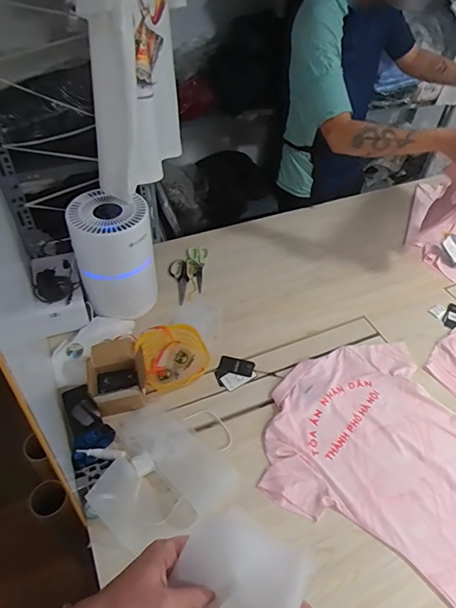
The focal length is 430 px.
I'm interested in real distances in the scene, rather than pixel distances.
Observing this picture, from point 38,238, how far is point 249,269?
638mm

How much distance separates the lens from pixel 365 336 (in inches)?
46.35

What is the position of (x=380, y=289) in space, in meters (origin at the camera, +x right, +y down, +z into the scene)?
(0.471, -0.045, 1.314)

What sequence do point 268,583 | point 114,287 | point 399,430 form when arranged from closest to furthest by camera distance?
1. point 268,583
2. point 399,430
3. point 114,287

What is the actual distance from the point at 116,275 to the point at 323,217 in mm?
846

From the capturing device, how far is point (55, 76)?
87.4cm

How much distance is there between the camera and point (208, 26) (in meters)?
2.025

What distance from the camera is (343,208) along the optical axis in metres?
1.622

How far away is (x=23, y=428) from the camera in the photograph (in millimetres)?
1667

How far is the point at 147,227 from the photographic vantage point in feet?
3.242

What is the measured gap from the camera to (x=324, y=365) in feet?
3.611

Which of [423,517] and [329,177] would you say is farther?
[329,177]

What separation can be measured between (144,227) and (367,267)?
30.00 inches

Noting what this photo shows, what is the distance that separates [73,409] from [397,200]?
1.411 metres

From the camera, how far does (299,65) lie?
120.6cm

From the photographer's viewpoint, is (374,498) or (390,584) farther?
(374,498)

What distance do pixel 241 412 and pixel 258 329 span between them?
25.5cm

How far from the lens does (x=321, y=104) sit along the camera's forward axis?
1.246 m

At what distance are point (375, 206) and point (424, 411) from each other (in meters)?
0.913

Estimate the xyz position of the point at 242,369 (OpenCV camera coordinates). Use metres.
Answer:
(0.038, 0.167, 1.095)

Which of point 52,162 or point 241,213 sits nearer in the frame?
point 52,162

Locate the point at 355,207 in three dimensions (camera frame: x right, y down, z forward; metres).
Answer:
(0.492, -0.374, 1.649)

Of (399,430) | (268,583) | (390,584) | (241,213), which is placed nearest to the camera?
(268,583)
